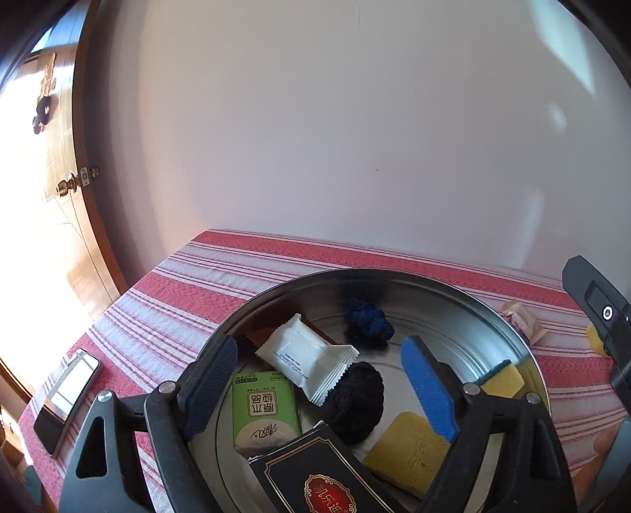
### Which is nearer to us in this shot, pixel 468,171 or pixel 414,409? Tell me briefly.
Pixel 414,409, by the look of it.

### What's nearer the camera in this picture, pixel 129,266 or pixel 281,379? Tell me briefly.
Pixel 281,379.

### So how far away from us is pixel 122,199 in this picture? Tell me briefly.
Estimated at 57.4 cm.

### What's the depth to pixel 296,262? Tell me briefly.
37.3 cm.

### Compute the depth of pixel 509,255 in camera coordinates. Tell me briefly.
Depth: 33.3 cm.

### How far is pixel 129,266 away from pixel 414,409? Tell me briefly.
About 102.7 cm apart.

